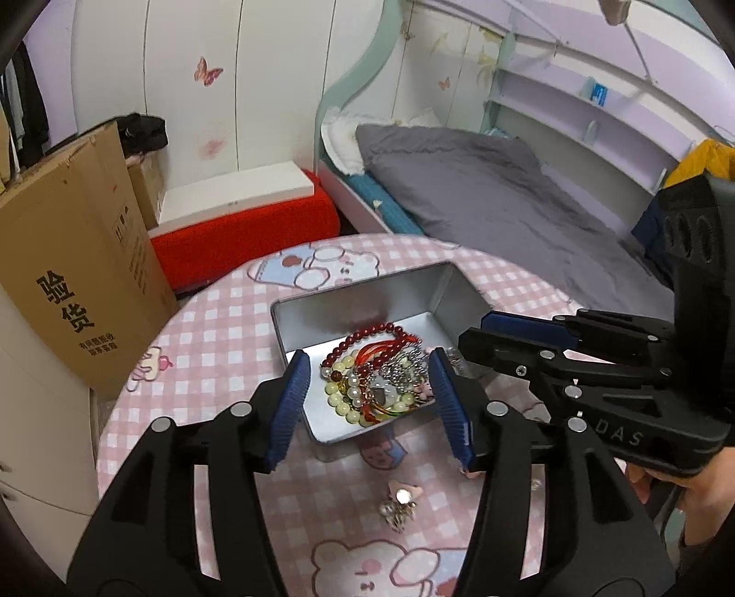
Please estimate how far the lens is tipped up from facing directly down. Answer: around 41°
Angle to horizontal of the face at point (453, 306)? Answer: around 90°
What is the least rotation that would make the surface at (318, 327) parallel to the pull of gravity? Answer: around 1°
